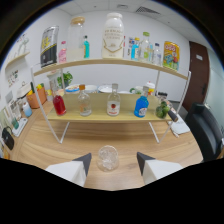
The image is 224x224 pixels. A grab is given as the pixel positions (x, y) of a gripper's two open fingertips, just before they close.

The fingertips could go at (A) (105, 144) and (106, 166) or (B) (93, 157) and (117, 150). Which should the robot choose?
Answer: B

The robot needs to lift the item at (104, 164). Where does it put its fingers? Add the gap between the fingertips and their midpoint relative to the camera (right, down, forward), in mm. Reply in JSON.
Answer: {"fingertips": [[94, 160], [120, 160]], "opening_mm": 90, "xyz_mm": [-15, 166, 269]}

